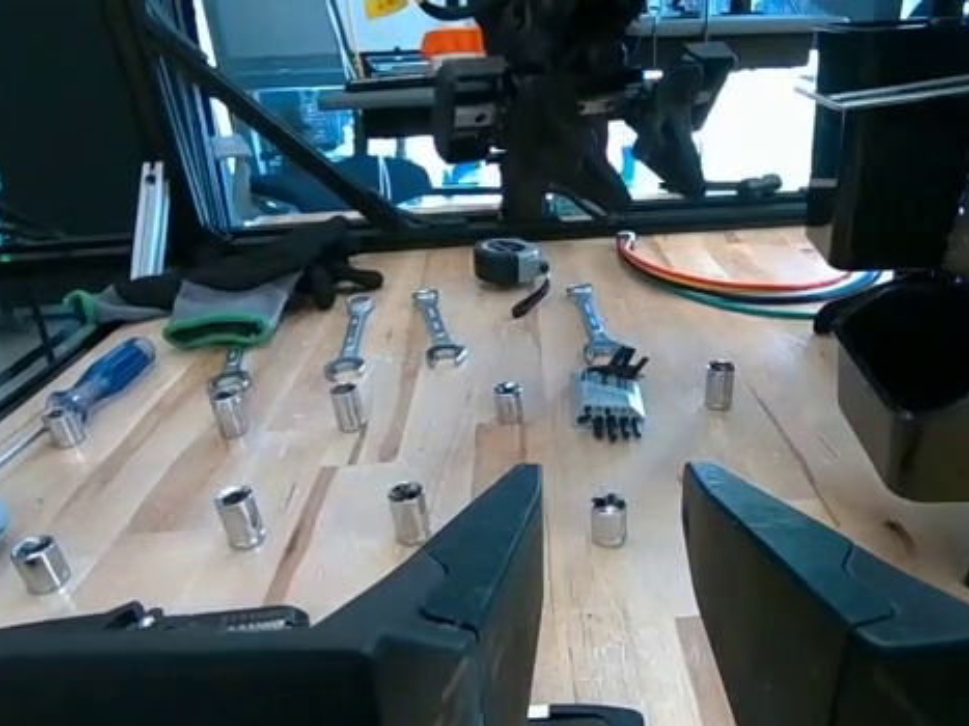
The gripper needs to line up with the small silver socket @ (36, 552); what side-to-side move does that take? Left by 0.244 m.
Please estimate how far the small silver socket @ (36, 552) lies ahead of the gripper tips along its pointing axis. 0.156 m.
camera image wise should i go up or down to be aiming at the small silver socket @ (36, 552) Down.
